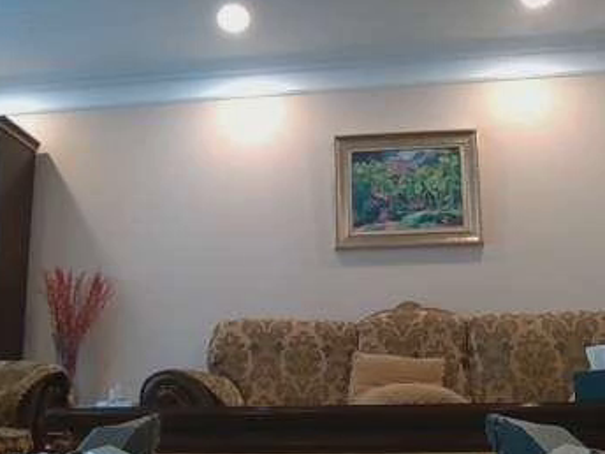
How far is point (259, 213) from me, looking through this camera, in centimeters? Number only. 402
Guess how far point (292, 37) is from the lens. In centimeters, please. Number only. 405
Assess if point (146, 43) is at a larger distance from the camera than point (424, 349). (Y/N) Y
What distance separates point (509, 220) from the camera, in centimeters? Number only. 384
Check: point (554, 129) nearer than 530 cm to camera? (Y/N) Y
What distance separates point (509, 220) from point (146, 43), in centimeters? Number only. 229
how far away is point (269, 280) from the camera in this shot
In centimeters, please. Number only. 391
